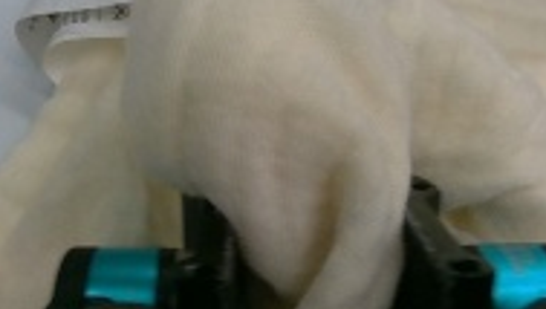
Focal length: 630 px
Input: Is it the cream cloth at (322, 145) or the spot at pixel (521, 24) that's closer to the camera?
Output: the cream cloth at (322, 145)
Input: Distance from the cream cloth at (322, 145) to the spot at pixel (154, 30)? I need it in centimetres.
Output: roughly 3 cm
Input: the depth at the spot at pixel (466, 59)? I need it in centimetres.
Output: roughly 9 cm
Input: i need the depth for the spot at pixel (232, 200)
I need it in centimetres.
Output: roughly 8 cm
